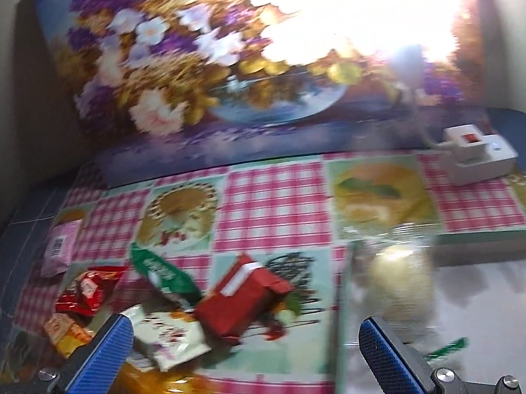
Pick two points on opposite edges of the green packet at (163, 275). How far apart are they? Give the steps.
True size ≈ 2.8 cm
Endpoints: (154, 288), (172, 263)
Apparent size = √((172 − 154)² + (288 − 263)²) = 31 px
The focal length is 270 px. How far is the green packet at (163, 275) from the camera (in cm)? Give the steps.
Depth = focal length × true size ÷ apparent size = 270 × 2.8 ÷ 31 = 24.4 cm
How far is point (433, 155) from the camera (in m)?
0.277
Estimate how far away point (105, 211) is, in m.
0.401
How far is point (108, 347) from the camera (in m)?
0.085
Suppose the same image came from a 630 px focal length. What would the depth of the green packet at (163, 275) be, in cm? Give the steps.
Depth = focal length × true size ÷ apparent size = 630 × 2.8 ÷ 31 = 56.9 cm
